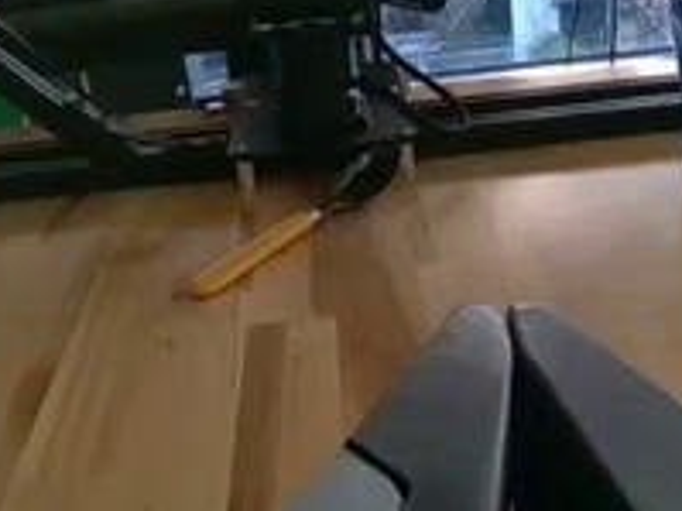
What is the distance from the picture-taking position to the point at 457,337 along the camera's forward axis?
9.5 cm

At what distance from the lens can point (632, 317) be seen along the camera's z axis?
1.698 ft

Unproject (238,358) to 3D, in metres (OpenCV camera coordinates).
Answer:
(-0.047, 0.047, 0.526)

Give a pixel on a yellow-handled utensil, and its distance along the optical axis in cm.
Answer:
(265, 252), 62.7 cm

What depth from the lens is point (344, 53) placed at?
0.731 metres

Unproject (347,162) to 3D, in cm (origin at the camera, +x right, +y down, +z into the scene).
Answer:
(0.6, -6.2, 73.3)

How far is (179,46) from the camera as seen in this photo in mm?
1051

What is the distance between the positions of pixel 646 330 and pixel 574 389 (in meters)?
0.440

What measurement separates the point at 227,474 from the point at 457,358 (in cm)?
36.1

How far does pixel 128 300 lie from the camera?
600mm

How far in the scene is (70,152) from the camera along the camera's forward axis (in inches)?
31.41

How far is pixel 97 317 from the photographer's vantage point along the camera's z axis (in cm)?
58.2

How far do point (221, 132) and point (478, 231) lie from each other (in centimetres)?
24.4

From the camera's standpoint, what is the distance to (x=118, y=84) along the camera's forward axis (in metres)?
1.061
